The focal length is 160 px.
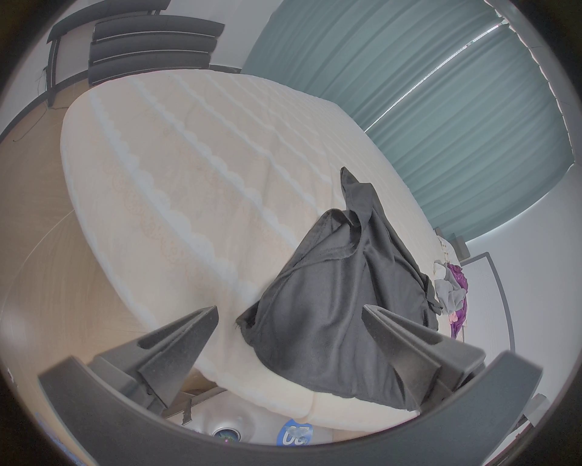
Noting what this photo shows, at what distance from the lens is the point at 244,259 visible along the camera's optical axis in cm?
13.6

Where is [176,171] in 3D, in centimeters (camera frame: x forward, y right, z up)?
(12.9, -11.4, 6.1)

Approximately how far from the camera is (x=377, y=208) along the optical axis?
325 millimetres

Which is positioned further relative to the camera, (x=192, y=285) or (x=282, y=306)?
(x=282, y=306)

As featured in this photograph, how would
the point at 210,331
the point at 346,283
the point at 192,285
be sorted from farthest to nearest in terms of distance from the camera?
the point at 346,283, the point at 192,285, the point at 210,331

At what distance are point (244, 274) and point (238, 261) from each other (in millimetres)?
12

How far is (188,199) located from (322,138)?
14.81 inches

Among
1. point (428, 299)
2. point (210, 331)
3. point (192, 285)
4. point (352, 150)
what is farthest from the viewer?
point (352, 150)

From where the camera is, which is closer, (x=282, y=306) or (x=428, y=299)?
(x=282, y=306)

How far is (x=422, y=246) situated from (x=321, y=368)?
0.690m

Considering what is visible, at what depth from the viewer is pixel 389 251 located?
250 millimetres

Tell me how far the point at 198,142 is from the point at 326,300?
23.6 cm

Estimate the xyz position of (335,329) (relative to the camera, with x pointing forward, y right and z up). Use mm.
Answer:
(145, 47, -100)

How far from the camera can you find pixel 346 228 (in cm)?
22.9

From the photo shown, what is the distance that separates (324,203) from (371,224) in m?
0.119

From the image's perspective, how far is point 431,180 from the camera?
1154 mm

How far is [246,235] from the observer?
0.146 metres

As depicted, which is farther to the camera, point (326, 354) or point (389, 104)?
point (389, 104)

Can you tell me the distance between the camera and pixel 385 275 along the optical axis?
22.9 centimetres

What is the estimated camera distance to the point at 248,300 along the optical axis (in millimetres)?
124

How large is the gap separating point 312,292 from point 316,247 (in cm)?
5.1

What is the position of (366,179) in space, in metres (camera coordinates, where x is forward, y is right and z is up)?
(0.420, 0.221, 0.157)

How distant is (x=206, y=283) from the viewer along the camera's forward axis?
0.112 metres
